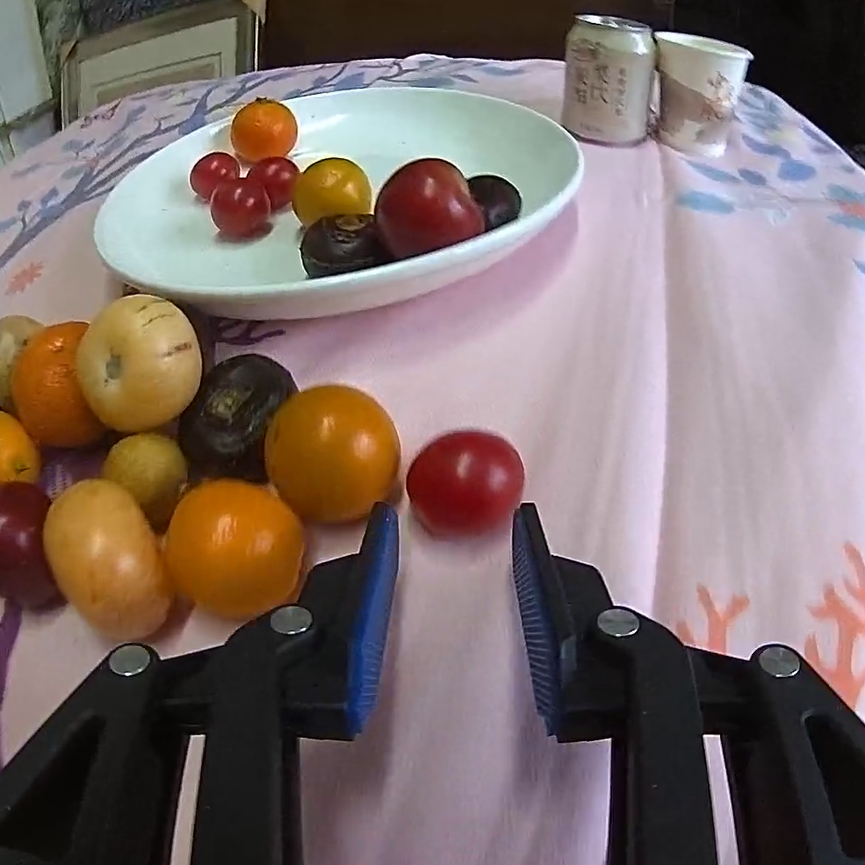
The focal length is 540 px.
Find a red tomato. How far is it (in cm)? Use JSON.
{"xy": [464, 483], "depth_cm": 13.6}
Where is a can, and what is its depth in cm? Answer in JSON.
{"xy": [611, 55], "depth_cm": 30.4}
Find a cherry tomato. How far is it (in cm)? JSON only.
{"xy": [241, 205], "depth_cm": 23.6}
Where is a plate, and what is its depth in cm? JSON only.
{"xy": [153, 234], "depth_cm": 25.0}
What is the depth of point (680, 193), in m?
0.289
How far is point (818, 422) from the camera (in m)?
0.159
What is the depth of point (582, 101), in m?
0.337
